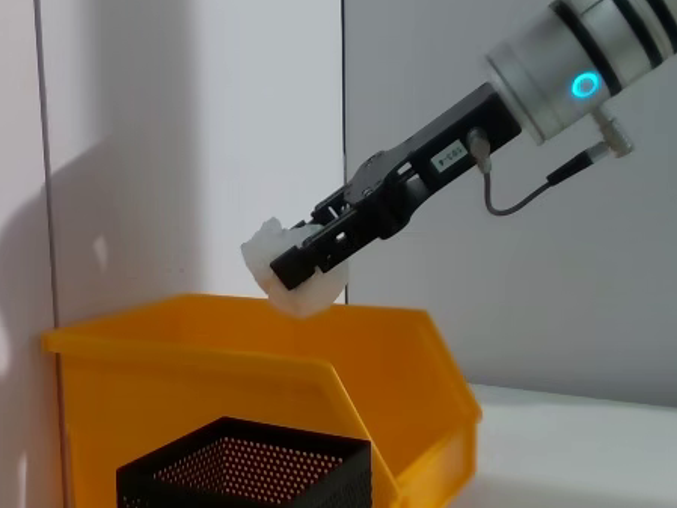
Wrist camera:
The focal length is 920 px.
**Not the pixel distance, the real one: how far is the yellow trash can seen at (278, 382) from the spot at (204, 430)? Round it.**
I get 8 cm.

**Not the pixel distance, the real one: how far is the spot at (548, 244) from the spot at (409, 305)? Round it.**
I get 14 cm.

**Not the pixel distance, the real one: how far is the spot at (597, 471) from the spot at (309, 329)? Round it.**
I get 22 cm.

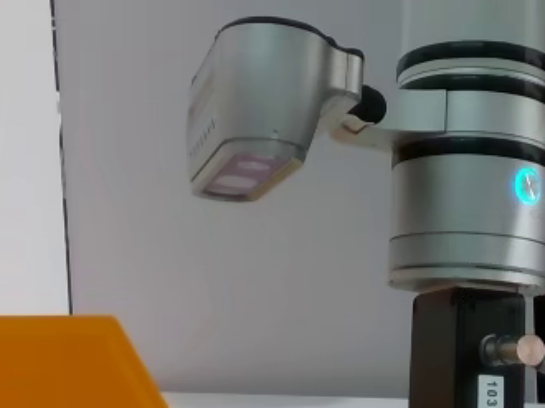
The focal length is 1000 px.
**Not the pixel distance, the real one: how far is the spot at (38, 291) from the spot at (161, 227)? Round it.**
I get 11 cm.

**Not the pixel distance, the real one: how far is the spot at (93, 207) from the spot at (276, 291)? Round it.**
I get 18 cm.

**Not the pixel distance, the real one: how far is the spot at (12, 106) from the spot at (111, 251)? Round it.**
I get 15 cm.

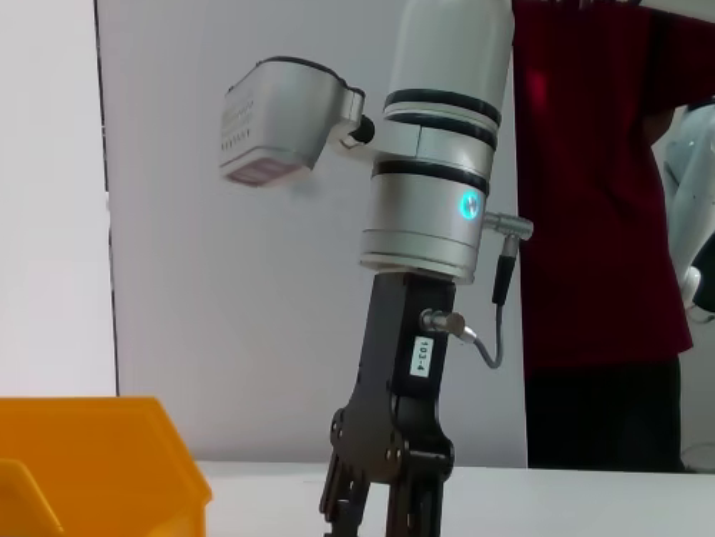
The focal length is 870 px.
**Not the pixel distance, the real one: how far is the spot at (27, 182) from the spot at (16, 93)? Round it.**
I get 7 cm.

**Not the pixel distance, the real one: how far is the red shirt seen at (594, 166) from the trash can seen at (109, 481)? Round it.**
I get 64 cm.

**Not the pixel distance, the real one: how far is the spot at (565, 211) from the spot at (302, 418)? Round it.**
I get 37 cm.

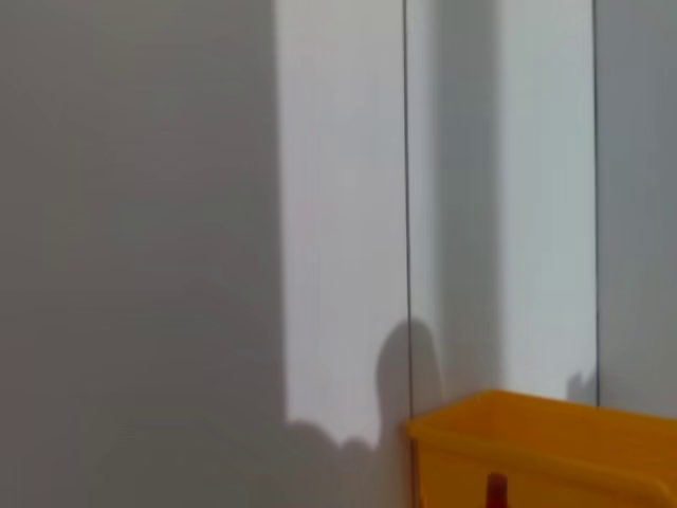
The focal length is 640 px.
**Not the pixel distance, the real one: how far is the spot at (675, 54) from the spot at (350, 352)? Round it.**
I get 58 cm.

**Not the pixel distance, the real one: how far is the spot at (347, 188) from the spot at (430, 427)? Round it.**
I get 20 cm.

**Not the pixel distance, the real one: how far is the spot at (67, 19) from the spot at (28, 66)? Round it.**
I get 3 cm.

